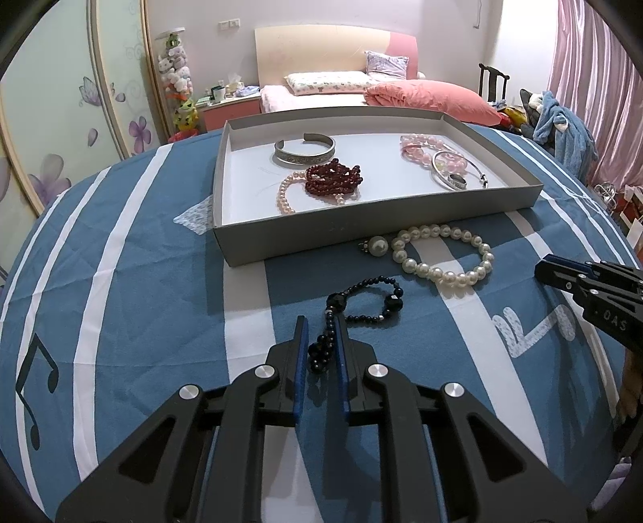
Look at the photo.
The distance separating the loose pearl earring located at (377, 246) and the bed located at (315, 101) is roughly 153.1 cm.
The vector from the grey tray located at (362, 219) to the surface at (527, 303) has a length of 13.9 cm.
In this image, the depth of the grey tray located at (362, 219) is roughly 14.9 cm.
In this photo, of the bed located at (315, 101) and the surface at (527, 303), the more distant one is the bed located at (315, 101).
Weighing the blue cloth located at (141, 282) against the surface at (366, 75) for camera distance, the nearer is the blue cloth located at (141, 282).
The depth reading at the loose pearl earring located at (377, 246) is 15.4 cm.
